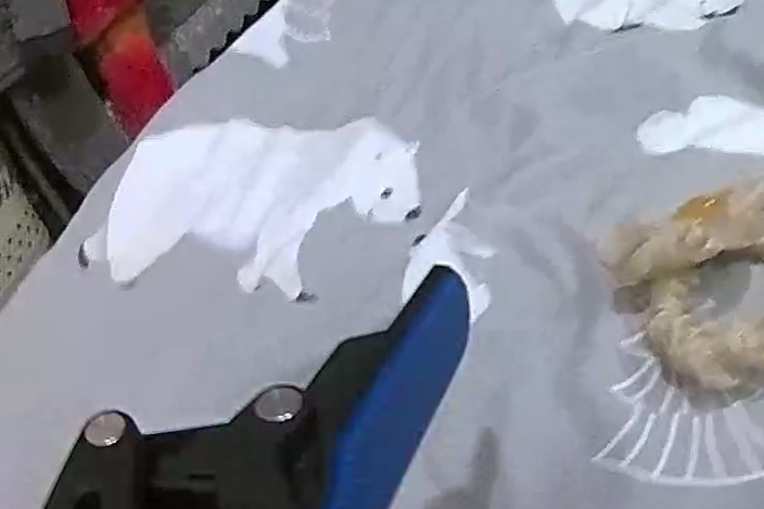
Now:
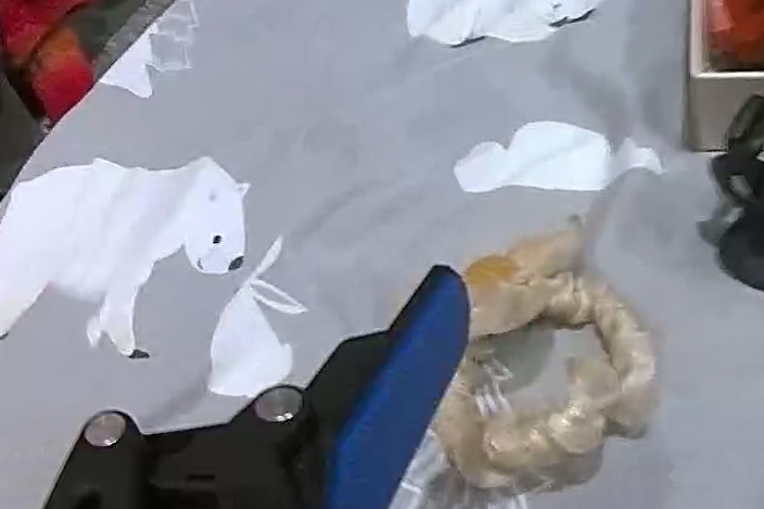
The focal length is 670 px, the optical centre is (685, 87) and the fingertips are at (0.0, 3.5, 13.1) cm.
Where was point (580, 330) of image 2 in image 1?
out of view
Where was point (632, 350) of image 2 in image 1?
out of view
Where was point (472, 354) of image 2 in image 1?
[682, 280]
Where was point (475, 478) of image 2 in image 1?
[691, 390]
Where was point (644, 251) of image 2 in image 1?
out of view
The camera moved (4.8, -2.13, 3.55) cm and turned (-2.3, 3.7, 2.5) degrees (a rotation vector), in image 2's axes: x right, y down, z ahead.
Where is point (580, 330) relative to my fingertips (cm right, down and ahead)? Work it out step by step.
Match in image 1: out of view, so can't triangulate
Depth ≈ 18.4 cm
Right of the camera ≈ -3.1 cm
Down from the camera ≈ 7.1 cm
Offset = (right, down, depth) - fingertips = (-3.1, 7.1, 18.4) - (0.0, 3.5, 13.1) = (-3.1, 3.6, 5.3) cm
Would closing now pinch that exact spot? no
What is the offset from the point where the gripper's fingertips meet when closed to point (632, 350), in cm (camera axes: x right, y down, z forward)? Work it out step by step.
Match in image 1: out of view, so can't triangulate
Depth ≈ 16.6 cm
Right of the camera ≈ -1.4 cm
Down from the camera ≈ 6.9 cm
Offset = (right, down, depth) - fingertips = (-1.4, 6.9, 16.6) - (0.0, 3.5, 13.1) = (-1.4, 3.4, 3.5) cm
Would closing now pinch that exact spot? no
